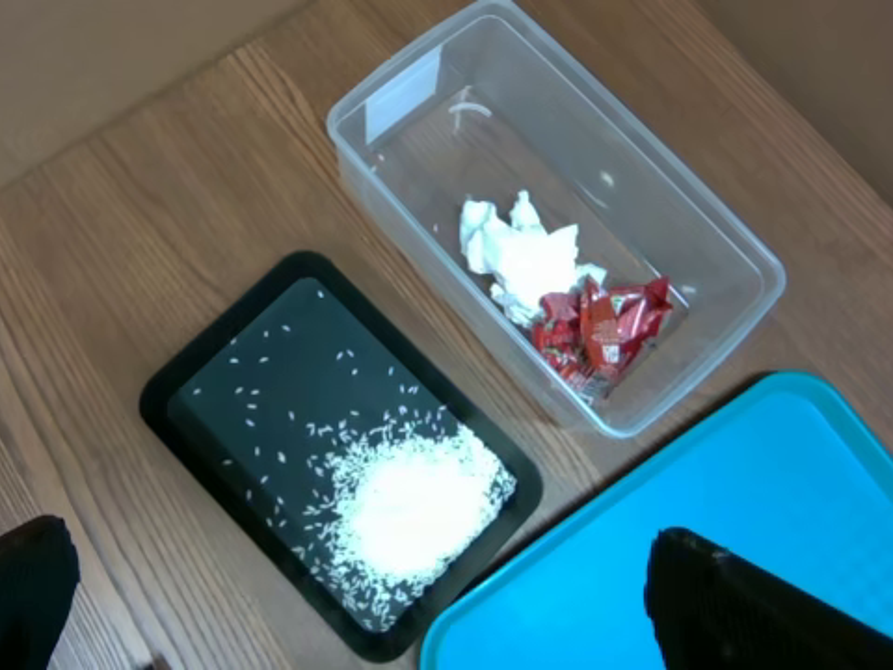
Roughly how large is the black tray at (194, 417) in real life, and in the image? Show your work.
Physical size ≈ 28.8 cm
Opposite edges: (222, 316), (467, 583)
Size in the image = √((467 - 222)² + (583 - 316)²) = 362 px
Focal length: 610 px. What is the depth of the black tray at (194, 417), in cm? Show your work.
Depth = focal length · physical size / size in the image = 610 · 28.8 / 362 = 48.5 cm
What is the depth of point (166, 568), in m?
0.46
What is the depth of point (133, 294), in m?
0.51
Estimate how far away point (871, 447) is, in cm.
48.7
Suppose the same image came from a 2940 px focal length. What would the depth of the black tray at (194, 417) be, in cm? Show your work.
Depth = focal length · physical size / size in the image = 2940 · 28.8 / 362 = 233.9 cm
